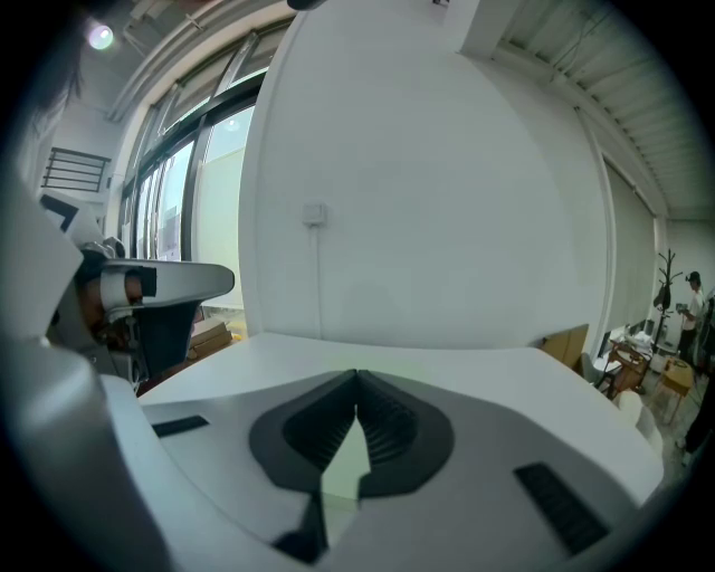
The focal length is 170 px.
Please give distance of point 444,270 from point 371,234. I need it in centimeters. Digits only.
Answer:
30.4
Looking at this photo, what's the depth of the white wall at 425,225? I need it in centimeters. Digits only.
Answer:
57.3
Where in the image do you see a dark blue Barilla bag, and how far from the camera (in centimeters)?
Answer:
Not visible.
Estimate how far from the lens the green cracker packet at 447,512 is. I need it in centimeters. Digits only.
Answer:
Not in frame.
